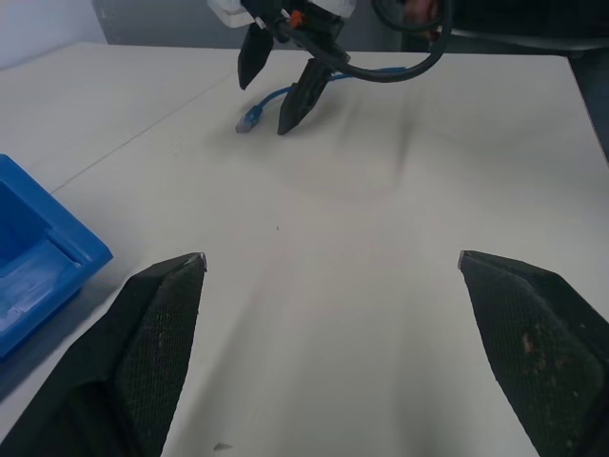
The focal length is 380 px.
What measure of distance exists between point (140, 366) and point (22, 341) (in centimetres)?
17.1

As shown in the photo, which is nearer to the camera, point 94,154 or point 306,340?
point 306,340

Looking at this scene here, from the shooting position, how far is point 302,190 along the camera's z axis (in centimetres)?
27.8

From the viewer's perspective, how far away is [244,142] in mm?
343

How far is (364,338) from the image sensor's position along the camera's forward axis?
179 mm

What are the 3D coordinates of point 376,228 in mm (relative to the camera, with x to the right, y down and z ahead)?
(45, -1, 239)

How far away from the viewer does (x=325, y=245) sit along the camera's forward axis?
232 millimetres

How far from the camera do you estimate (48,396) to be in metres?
0.055

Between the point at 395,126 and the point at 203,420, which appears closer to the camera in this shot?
the point at 203,420

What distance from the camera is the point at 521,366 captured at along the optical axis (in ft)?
0.244

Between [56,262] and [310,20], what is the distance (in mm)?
220

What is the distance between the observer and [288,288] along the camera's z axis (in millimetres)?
207

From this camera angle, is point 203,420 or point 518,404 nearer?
point 518,404

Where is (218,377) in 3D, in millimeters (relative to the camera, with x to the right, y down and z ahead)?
(-39, 68, 172)

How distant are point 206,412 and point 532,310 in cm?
13.8

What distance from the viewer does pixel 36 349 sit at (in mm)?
184

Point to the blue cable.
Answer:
[256,112]

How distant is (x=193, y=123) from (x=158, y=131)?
36mm
